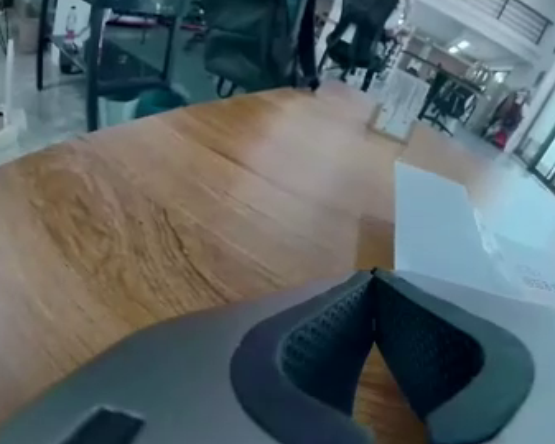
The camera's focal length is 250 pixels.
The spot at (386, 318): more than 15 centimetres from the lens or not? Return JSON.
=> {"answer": false}
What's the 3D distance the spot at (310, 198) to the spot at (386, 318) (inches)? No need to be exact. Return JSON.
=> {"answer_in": 7}
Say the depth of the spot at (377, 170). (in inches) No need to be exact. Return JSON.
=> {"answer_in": 13}
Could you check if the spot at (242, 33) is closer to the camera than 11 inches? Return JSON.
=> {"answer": false}
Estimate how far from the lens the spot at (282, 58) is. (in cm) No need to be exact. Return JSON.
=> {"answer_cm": 60}
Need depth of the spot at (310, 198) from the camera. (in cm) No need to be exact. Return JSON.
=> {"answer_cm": 25}
